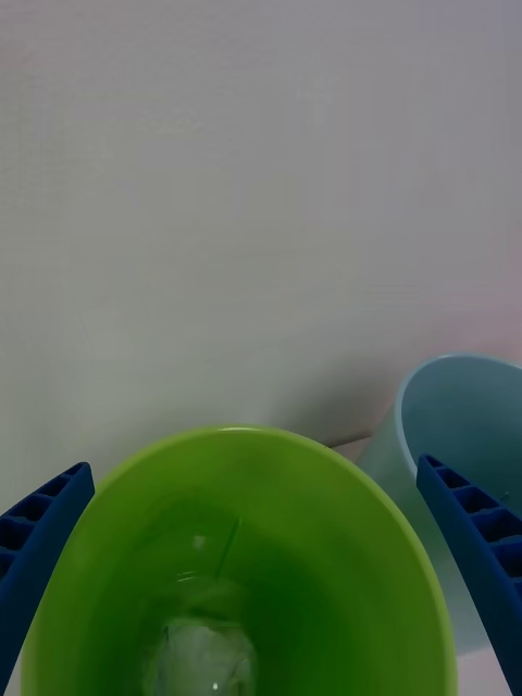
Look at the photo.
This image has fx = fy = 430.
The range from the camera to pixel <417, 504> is 22.4 cm.
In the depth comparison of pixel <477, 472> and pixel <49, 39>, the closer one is pixel <49, 39>.
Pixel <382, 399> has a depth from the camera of 45.9 cm.
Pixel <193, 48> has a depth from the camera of 18.7 cm.
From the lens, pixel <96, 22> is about 16.8 cm away.
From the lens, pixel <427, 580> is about 18.8 cm away.
